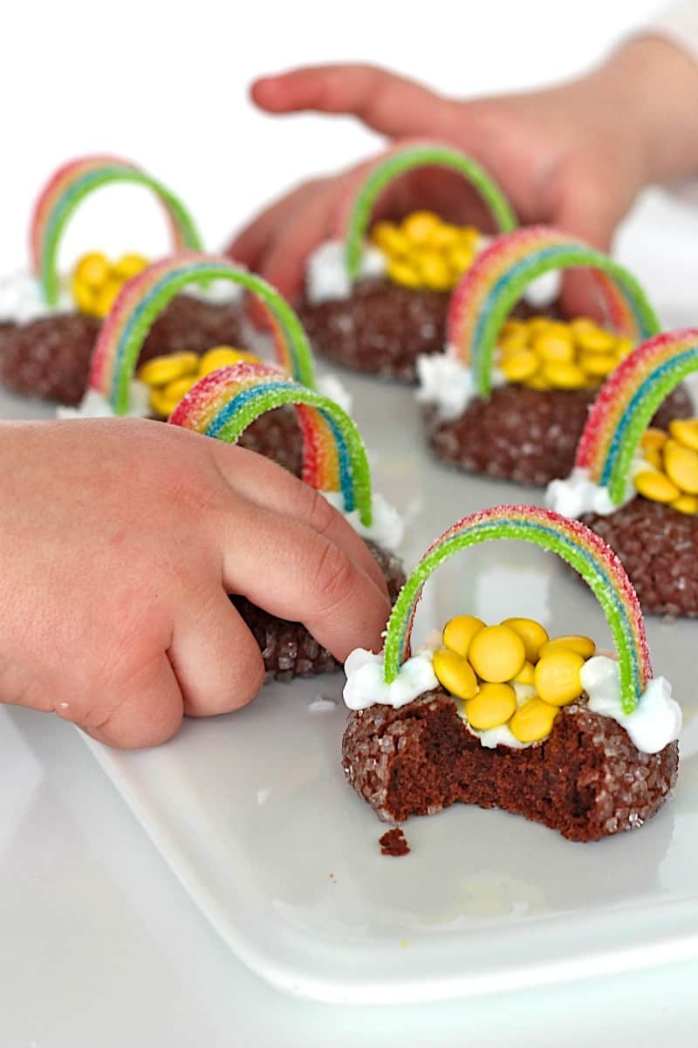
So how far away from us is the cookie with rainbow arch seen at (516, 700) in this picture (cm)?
roughly 40.0 centimetres

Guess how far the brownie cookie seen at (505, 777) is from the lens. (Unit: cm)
roughly 39.8 centimetres

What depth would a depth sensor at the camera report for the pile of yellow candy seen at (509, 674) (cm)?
roughly 39.7 centimetres

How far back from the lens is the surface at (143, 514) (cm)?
roughly 40.0 centimetres

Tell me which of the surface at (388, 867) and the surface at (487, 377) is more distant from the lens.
the surface at (487, 377)

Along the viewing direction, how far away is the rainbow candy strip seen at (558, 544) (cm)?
roughly 39.3 centimetres

